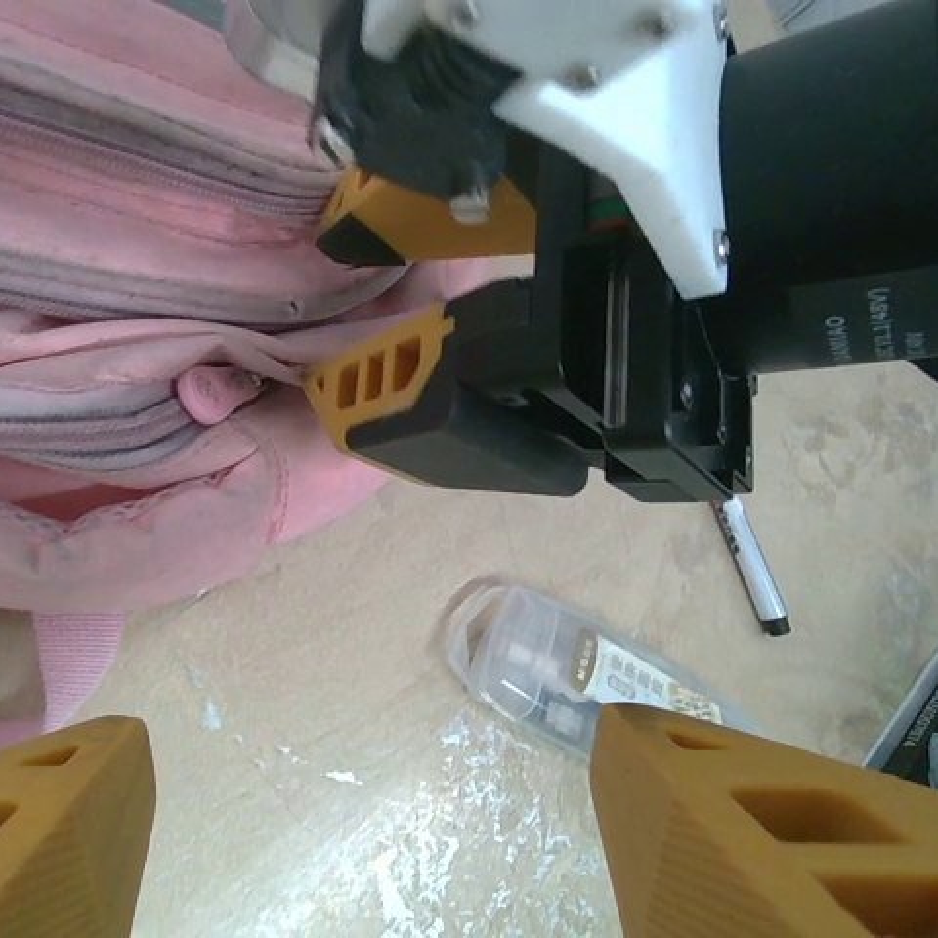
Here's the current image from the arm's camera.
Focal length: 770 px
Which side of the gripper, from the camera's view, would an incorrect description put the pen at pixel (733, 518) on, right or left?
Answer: left
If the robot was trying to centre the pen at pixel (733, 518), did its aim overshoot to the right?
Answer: no
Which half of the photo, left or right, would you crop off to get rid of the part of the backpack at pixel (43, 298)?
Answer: left
